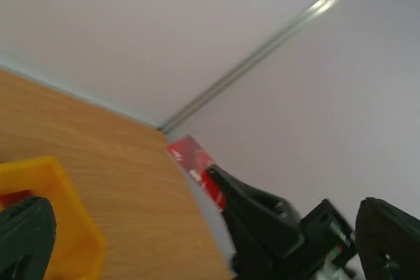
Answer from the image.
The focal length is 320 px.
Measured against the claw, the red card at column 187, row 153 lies left.
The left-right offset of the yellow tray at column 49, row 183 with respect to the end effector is 212 millimetres left.
